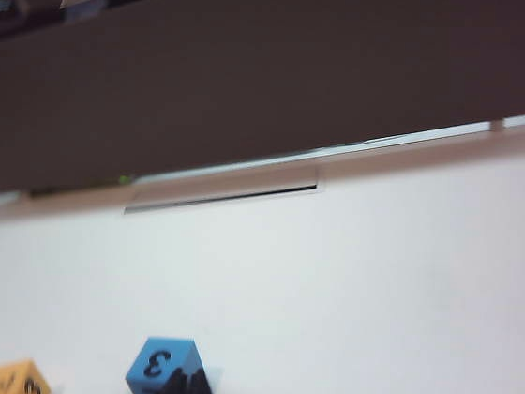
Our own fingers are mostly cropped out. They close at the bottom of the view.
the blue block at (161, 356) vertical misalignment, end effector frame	Down 23 centimeters
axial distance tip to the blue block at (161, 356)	21 centimeters
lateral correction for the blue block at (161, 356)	Left
